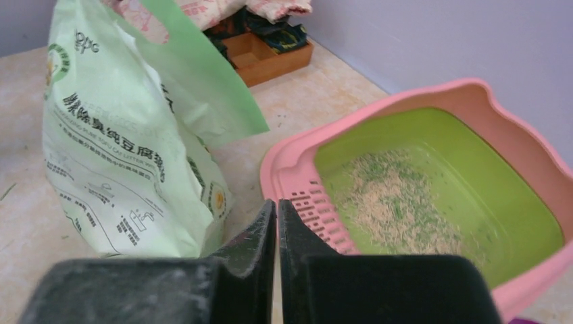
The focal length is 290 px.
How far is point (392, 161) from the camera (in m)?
0.490
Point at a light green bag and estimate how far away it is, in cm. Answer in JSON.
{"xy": [148, 99], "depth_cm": 18.7}
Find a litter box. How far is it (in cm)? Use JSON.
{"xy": [500, 175], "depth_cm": 43.2}
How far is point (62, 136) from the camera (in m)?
0.228
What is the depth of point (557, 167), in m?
0.349
